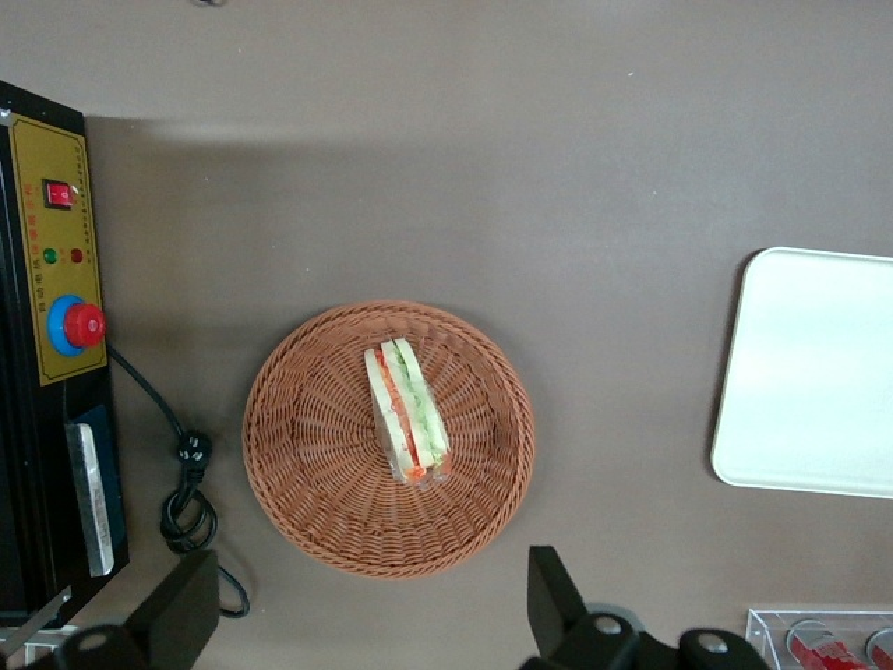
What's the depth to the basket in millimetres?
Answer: Around 588 millimetres.
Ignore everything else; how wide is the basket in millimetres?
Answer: Around 292 millimetres.
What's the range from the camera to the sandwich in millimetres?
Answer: Around 493 millimetres.
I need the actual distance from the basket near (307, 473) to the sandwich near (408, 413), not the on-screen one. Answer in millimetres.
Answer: Around 169 millimetres.
